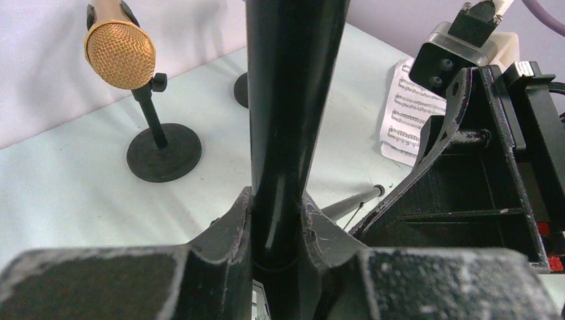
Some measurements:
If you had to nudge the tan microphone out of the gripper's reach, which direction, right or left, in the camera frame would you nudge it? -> Left
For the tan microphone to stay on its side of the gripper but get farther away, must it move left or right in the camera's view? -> Left
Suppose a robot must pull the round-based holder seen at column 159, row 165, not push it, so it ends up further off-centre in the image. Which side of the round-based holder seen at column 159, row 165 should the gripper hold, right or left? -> Left
